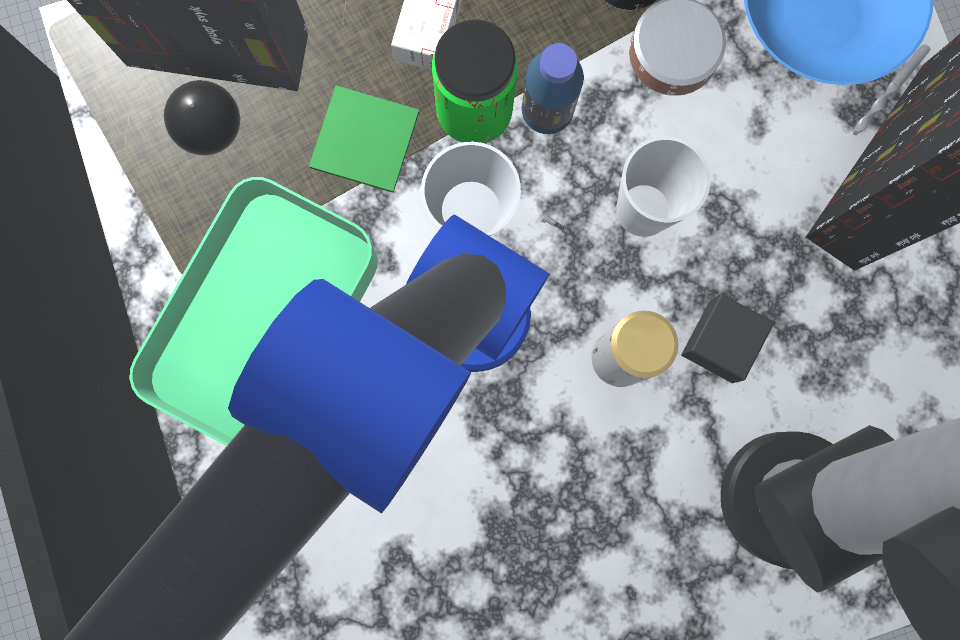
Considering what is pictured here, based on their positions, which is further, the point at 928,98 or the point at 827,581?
the point at 928,98

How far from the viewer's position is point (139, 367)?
85.1 cm

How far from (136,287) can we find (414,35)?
13.56 inches

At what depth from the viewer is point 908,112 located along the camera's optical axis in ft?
2.779

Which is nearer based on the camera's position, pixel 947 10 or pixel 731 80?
pixel 731 80

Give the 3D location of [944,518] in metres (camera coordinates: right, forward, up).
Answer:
(0.224, 0.473, -0.096)

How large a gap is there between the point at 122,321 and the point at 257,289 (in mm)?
229

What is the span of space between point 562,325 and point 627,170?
0.158 meters

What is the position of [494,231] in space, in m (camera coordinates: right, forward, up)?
(0.012, 0.836, 0.075)

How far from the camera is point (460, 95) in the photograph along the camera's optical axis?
80.0cm

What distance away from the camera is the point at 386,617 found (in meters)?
0.869

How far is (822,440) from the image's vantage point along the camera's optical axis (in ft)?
2.818

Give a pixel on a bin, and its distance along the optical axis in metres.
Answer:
(242,298), 0.898 metres

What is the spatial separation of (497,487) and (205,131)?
1.337ft

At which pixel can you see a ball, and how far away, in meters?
(202, 117), 0.856 meters

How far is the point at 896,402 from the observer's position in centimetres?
89.7

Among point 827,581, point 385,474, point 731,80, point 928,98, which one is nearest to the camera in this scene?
point 385,474

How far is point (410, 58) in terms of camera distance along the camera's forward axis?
0.914 meters

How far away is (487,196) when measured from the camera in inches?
35.97
